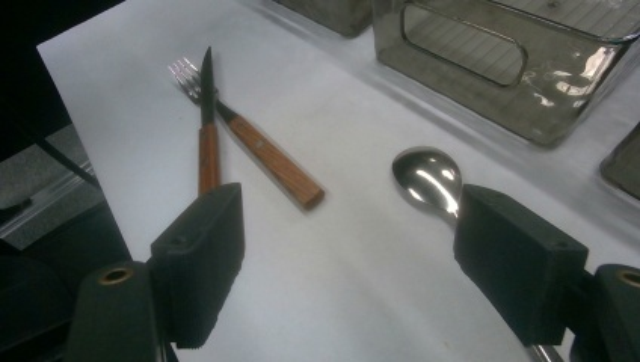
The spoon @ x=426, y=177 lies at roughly 205 millimeters from the camera.
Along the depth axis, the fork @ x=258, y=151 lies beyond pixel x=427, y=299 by 61 millimeters.
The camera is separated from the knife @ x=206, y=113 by 264 millimeters.
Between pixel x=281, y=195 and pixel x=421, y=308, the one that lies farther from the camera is pixel x=281, y=195.
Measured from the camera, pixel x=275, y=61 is 298 millimeters away.
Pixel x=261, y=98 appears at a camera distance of 274 millimeters.
